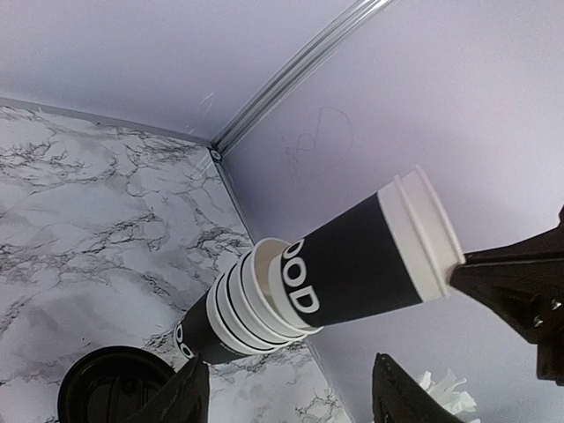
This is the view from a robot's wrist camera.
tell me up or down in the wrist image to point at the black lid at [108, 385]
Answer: Direction: down.
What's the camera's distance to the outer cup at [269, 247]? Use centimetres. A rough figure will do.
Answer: Roughly 25 centimeters from the viewpoint.
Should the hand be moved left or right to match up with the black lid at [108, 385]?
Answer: My answer: left.
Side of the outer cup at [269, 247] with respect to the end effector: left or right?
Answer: The answer is left.
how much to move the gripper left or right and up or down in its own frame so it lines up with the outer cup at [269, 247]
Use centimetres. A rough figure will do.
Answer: Go 2 centimeters to the left and 4 centimeters down.
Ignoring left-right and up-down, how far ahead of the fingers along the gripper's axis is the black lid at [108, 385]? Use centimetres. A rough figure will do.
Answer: The black lid at [108, 385] is 3 centimeters ahead.
